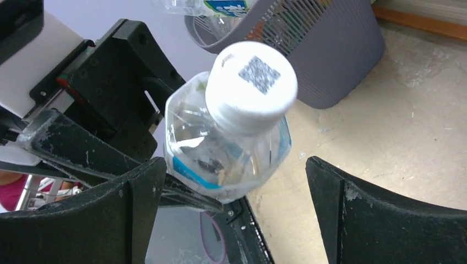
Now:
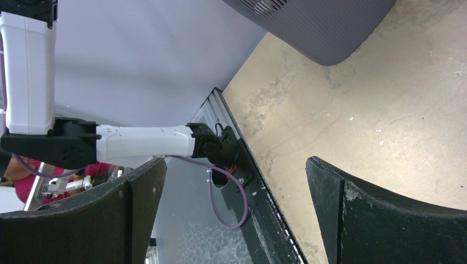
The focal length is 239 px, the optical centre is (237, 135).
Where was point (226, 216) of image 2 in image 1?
[214, 247]
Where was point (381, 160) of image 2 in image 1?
hidden
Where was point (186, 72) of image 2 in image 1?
hidden
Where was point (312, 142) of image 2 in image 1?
[300, 184]
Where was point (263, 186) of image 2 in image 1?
[252, 222]
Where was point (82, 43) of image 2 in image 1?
hidden
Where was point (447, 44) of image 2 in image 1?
[427, 108]
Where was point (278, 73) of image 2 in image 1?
hidden
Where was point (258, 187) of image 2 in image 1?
[247, 221]
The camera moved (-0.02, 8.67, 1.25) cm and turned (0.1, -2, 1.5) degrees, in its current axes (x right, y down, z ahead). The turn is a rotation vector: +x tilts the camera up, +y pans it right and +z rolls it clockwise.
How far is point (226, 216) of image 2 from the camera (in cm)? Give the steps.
Same point in image 1: (214, 247)
Lens distortion: small
Without the rotation = (214, 247) rotated by (-0.1, 2, -1.5) degrees = (225, 248)
Shift in y = 248 - 216 = 32 px
Pixels from centre = 248 - 135 = 113 px
Depth = (focal length * move down - pixels from centre * move ahead) / shift = (239 * 8.67 - 113 * 1.25) / 32 = (2072.13 - 141.25) / 32 = 1930.88 / 32 = 60.3 cm
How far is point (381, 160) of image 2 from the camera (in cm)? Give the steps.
Same point in image 1: hidden, so can't triangulate
Depth by eye ≈ 37.8 cm
